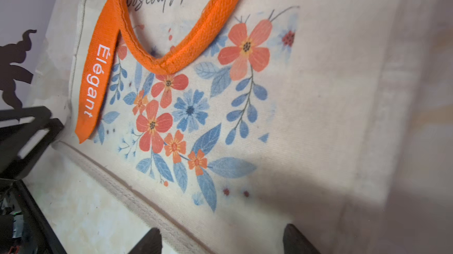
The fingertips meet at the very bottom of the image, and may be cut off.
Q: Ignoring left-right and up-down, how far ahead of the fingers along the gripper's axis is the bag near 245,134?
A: 43 mm from the fingertips.
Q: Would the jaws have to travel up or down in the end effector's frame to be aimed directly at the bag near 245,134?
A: Move the gripper up.
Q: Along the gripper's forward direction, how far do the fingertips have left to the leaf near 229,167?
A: The leaf near 229,167 is 38 mm ahead.
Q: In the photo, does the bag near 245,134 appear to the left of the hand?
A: Nope.
